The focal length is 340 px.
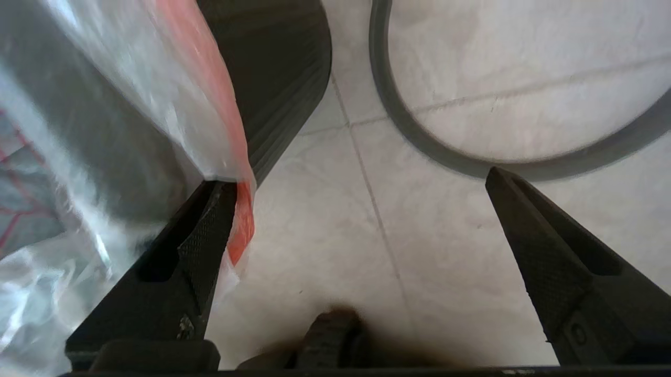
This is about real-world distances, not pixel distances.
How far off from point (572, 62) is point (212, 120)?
0.952 feet

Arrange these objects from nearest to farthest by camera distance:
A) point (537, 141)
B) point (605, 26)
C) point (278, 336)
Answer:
1. point (605, 26)
2. point (537, 141)
3. point (278, 336)

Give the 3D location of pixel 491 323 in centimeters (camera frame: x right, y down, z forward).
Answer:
(21.1, 18.1, 44.7)

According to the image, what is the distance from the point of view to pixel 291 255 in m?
0.487

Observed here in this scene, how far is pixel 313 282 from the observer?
505mm

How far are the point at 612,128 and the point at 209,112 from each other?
0.329 m

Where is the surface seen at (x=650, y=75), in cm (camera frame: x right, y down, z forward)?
(24.2, -8.6, 25.5)

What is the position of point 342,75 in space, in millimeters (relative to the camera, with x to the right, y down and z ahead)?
(8, -108, 325)

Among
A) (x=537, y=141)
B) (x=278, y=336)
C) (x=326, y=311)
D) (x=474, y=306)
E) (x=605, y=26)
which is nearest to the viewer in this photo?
(x=605, y=26)

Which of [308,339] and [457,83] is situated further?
[308,339]

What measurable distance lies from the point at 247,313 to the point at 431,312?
32.6 centimetres

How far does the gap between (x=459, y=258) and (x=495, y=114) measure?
18.2 centimetres

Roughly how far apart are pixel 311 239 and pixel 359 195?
0.107m

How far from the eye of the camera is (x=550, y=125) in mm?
295

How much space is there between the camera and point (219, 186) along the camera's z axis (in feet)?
0.339

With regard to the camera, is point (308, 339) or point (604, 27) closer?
point (604, 27)

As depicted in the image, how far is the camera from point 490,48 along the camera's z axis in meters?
0.275

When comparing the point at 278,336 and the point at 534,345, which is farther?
the point at 278,336

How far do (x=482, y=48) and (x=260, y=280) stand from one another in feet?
1.452

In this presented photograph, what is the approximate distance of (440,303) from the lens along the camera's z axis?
0.454 meters

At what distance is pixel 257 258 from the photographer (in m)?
0.512

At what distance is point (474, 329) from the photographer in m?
0.462

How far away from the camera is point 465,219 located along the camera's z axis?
37.3 centimetres
